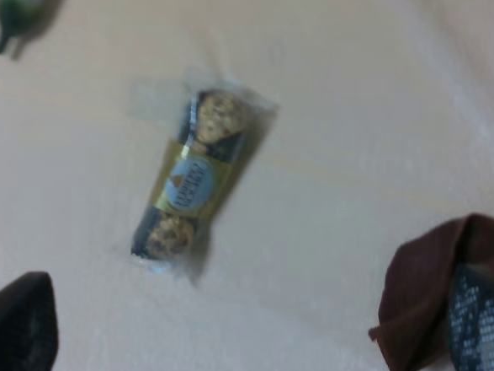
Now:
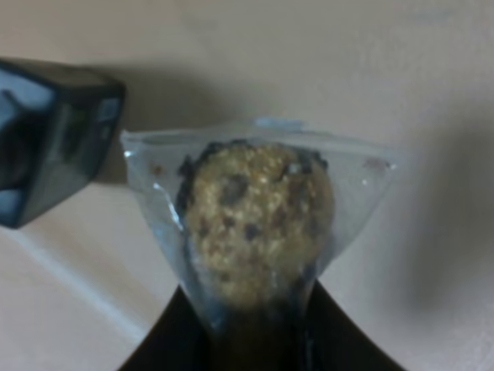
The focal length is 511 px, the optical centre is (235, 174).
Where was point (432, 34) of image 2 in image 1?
out of view
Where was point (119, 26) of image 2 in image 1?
out of view
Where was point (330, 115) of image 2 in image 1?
out of view
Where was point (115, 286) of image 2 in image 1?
[472, 72]
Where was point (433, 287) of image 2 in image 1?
out of view
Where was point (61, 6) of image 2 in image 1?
out of view
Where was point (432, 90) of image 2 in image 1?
out of view
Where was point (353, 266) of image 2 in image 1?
out of view
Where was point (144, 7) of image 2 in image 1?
out of view
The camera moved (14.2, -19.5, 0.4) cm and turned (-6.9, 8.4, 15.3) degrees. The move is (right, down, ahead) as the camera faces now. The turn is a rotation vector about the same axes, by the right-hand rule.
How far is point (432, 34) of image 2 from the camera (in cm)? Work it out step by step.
In image 1: out of view, so can't triangulate
Estimated depth ≈ 27.9 cm
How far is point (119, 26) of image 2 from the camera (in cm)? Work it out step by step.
In image 1: out of view, so can't triangulate
Estimated depth ≈ 28.4 cm
